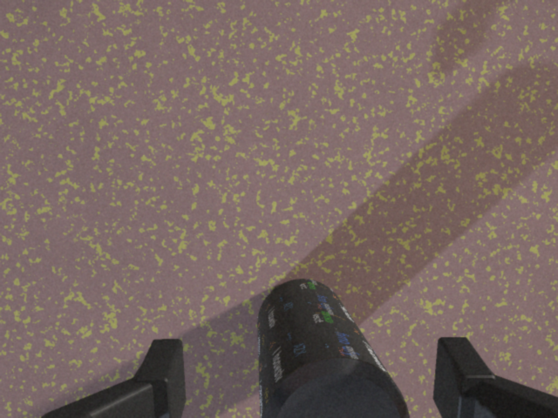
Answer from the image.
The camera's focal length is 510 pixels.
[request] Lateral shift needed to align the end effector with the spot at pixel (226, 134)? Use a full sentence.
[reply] The lateral move that lines the hand up with the spot at pixel (226, 134) is 40 mm to the left.
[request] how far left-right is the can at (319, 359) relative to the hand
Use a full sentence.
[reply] Measured left/right from the fingertips, the can at (319, 359) sits 4 mm to the right.
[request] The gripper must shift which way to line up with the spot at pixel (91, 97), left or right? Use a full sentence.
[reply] To bring the tool in line with the spot at pixel (91, 97), nudge it left.
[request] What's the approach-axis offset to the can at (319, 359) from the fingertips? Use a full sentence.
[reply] The forward offset of the can at (319, 359) from the gripper's fingertips along the tool axis is 10 mm.
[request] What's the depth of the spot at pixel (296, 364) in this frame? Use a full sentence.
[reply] Measured from the camera, the spot at pixel (296, 364) is 179 mm away.
